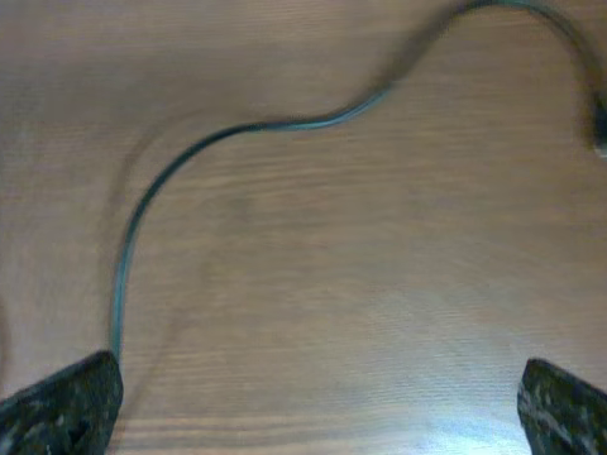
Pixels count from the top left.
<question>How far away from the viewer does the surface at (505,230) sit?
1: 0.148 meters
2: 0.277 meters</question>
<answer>2</answer>
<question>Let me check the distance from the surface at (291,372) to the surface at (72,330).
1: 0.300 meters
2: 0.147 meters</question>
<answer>2</answer>
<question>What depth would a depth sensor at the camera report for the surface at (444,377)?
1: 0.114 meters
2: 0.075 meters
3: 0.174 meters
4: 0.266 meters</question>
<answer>4</answer>
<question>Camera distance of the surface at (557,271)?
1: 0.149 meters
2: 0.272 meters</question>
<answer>2</answer>
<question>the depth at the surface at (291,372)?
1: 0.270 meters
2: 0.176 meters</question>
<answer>1</answer>
